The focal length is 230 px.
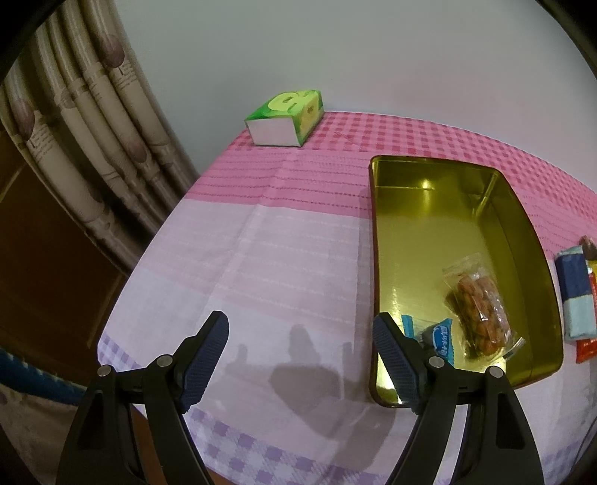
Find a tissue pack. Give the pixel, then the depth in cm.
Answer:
[287,118], 31.1 cm

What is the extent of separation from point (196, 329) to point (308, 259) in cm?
13.4

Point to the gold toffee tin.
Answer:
[522, 239]

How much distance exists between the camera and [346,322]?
0.606 ft

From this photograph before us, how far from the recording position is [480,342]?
13.0cm

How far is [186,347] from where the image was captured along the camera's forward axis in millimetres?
77

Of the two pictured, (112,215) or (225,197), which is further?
(112,215)

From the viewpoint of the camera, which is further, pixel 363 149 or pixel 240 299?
pixel 363 149

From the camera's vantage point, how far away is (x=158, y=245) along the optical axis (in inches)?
11.20

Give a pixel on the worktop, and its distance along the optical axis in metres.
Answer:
(284, 261), 0.231 metres

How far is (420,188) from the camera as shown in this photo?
0.247 m

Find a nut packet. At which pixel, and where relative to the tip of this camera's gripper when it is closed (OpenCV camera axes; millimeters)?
(480, 306), offset (149, 10, 11)

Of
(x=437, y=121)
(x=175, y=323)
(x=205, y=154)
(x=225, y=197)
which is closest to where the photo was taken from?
(x=175, y=323)

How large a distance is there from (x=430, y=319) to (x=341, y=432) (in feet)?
0.389

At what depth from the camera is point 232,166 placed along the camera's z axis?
354 mm

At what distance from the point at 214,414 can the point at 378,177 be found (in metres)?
0.297

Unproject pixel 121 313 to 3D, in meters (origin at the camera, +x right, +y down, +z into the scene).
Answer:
(-0.237, 0.082, 0.229)

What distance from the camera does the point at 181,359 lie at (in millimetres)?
70

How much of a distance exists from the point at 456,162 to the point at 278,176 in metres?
0.238

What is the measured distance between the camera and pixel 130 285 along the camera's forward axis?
25.3 centimetres

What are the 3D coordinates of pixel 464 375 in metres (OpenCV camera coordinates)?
(0.062, 0.047, 0.060)

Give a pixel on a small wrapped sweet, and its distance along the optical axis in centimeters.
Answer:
(442, 340), 13.4 centimeters
